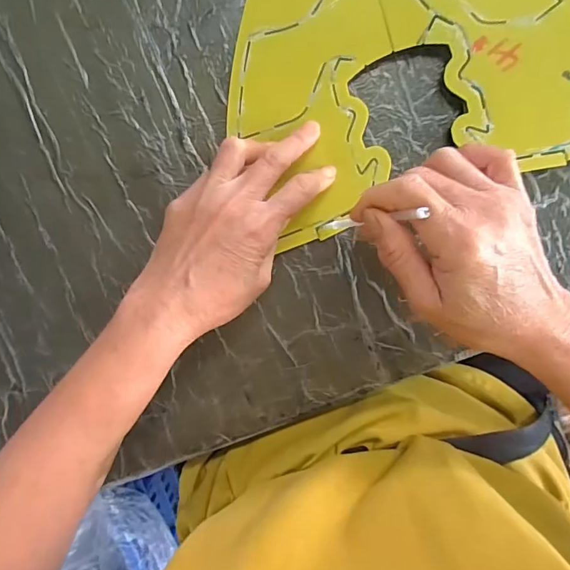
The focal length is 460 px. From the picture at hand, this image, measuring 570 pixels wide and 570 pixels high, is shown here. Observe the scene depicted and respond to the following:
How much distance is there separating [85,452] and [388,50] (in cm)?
31.3

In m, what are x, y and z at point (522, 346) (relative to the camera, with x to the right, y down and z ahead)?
(0.121, 0.031, 0.248)

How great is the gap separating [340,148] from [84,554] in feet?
1.849

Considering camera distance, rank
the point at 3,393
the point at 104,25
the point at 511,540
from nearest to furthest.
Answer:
the point at 511,540
the point at 104,25
the point at 3,393

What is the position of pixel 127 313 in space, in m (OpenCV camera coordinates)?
(-0.095, 0.016, 0.269)

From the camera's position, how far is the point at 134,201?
0.334 metres

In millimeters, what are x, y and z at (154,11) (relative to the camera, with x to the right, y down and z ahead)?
(-94, -196, 311)

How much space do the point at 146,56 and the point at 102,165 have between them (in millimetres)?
86

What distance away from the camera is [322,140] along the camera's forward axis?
0.321 metres

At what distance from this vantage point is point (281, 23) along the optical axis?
11.95 inches

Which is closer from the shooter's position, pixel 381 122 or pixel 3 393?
pixel 381 122

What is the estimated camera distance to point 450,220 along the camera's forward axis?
0.745 ft

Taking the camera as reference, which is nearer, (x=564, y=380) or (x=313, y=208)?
(x=564, y=380)

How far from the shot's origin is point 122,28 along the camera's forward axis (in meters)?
0.313

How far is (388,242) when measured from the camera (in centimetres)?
25.1

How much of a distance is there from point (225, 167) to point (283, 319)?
12.3 cm

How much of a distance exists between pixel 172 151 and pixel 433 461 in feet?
0.871

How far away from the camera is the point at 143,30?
1.028 feet

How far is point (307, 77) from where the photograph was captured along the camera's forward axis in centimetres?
31.2

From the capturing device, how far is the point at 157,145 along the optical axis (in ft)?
1.072

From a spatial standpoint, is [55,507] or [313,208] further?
[313,208]

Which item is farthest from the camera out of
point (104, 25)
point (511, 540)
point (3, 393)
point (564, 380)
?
point (3, 393)
